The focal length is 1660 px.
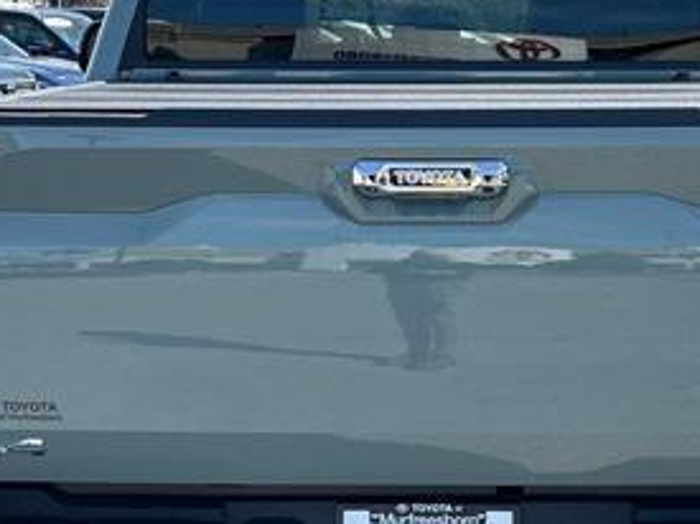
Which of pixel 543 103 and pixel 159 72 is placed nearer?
pixel 543 103

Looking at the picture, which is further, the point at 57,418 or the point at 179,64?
the point at 179,64

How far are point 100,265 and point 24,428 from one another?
1.16 feet

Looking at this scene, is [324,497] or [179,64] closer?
[324,497]

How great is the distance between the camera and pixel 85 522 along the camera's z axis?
330 cm

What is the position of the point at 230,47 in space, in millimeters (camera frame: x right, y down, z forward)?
(-374, -675, 5239)

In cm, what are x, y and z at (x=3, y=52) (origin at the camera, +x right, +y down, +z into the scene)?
(-447, -271, 2170)

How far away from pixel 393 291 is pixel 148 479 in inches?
24.2

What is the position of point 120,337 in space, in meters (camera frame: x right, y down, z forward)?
(-0.43, 0.14, 3.13)

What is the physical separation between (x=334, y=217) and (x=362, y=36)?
2.23m

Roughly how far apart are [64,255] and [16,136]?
241 millimetres

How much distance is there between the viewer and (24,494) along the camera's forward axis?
333 centimetres

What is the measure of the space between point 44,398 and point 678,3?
9.14 feet

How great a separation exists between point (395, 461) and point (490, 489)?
0.22m

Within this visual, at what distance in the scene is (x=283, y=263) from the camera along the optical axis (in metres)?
3.10

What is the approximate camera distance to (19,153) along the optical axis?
3.13 m

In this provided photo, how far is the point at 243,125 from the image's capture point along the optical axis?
3152mm

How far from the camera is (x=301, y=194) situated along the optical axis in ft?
10.2

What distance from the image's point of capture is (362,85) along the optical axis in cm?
465

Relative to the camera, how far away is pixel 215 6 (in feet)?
17.3

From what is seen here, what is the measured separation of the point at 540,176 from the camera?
122 inches
